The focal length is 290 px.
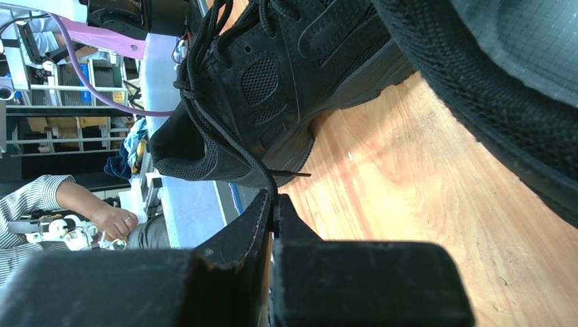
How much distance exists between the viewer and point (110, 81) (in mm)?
3998

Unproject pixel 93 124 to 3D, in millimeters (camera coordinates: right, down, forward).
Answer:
(-2885, -561, 4333)

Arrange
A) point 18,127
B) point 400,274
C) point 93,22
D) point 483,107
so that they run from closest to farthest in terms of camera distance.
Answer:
1. point 400,274
2. point 483,107
3. point 93,22
4. point 18,127

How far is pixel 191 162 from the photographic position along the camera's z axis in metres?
0.233

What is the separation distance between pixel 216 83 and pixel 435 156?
0.425 feet

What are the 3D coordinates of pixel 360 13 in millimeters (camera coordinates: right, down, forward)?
(33, -65, 128)

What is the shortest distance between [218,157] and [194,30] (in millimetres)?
329

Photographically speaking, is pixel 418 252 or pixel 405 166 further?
pixel 405 166

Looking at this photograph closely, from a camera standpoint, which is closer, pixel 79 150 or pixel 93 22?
pixel 93 22

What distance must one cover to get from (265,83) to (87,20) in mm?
375

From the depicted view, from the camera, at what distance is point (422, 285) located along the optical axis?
3.1cm

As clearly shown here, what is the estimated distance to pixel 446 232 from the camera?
16.1 cm

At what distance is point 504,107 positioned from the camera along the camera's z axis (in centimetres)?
5.8

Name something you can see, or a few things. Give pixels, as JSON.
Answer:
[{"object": "lace", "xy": [240, 148]}]

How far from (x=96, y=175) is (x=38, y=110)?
1.038m

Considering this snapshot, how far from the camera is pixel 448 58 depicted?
0.061m

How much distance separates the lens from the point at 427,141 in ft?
0.541

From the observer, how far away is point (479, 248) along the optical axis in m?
0.147
